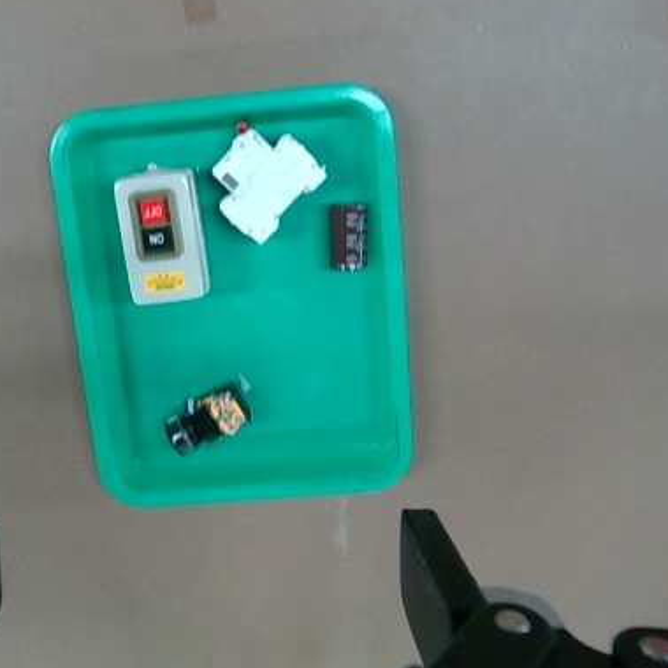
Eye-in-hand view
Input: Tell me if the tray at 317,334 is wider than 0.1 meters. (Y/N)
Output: Y
